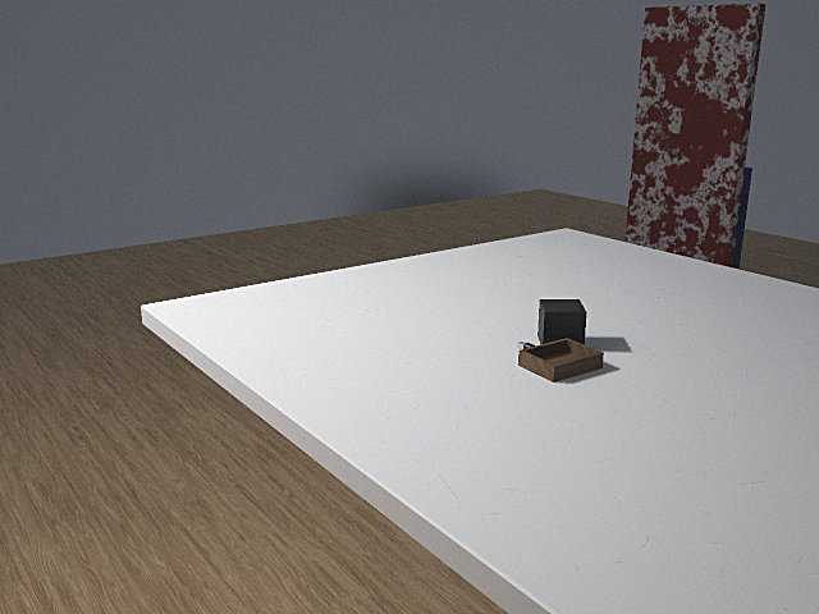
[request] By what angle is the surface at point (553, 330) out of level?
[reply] 90°
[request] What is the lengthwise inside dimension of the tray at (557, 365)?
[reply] 6.8 cm
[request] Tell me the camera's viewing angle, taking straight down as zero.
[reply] 72°
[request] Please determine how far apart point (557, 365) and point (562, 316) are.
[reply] 9.8 cm
